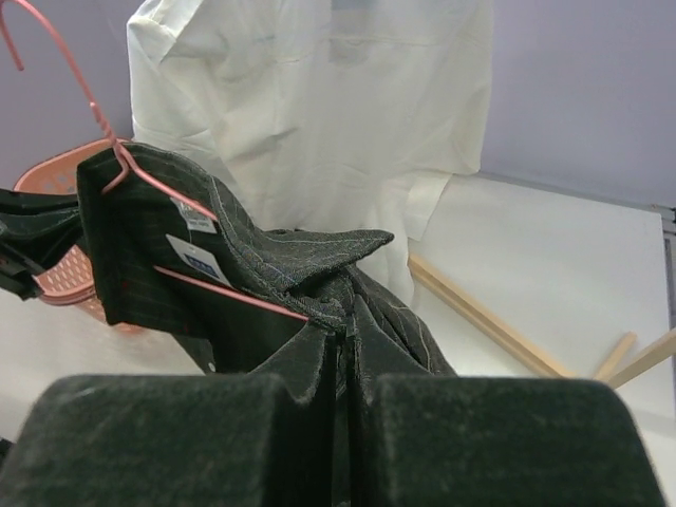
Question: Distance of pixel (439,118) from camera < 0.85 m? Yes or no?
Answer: yes

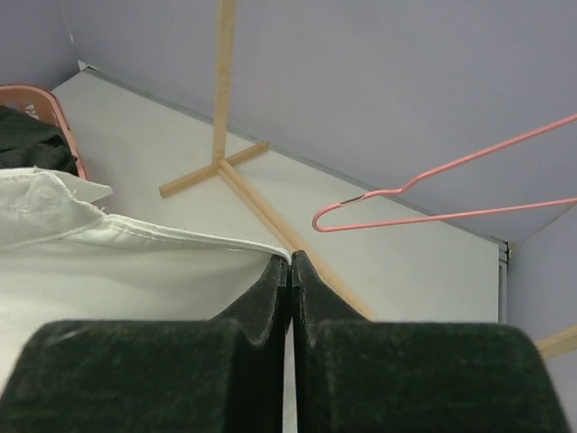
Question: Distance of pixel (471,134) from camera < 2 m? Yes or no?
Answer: yes

